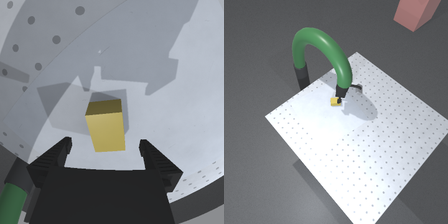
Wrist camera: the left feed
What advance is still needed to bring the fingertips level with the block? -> 3.1 cm
